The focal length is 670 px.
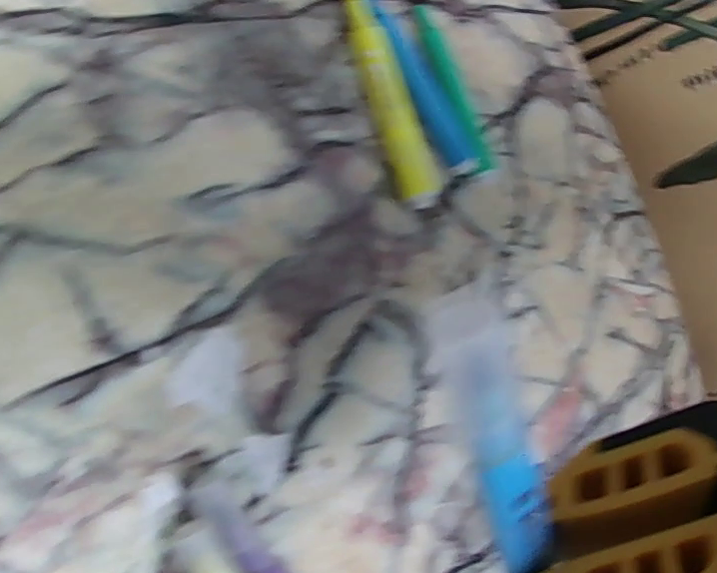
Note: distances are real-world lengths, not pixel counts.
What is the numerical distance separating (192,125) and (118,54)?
4.1cm

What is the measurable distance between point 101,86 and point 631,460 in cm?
21.1

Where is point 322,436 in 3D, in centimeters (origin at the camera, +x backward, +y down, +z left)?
(-25.2, 5.7, 1.4)

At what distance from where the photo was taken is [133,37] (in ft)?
0.766

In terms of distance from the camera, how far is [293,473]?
0.777ft

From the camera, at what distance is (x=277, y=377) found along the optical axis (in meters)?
0.244

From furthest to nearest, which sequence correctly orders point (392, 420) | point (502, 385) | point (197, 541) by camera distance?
point (392, 420), point (197, 541), point (502, 385)

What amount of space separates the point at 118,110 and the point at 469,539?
240mm

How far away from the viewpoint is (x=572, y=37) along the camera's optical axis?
0.651 m

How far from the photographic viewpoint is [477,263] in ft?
1.184

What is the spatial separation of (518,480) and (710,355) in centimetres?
63.6

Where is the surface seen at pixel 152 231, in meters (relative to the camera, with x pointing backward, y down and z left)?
(-0.221, -0.019, 0.071)

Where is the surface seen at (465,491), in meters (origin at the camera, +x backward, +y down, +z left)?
(-0.304, 0.097, -0.050)

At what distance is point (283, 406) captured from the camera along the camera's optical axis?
0.795ft

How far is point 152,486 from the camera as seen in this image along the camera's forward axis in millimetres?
196

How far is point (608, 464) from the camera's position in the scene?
6.58 inches

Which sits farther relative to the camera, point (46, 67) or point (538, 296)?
point (538, 296)

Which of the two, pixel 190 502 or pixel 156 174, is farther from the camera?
pixel 156 174

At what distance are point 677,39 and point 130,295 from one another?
1.978 ft

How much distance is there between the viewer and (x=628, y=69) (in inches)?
24.67

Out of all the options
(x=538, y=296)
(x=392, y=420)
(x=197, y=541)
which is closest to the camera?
(x=197, y=541)

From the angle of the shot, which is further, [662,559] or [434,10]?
[434,10]

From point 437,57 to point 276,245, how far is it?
18.0cm
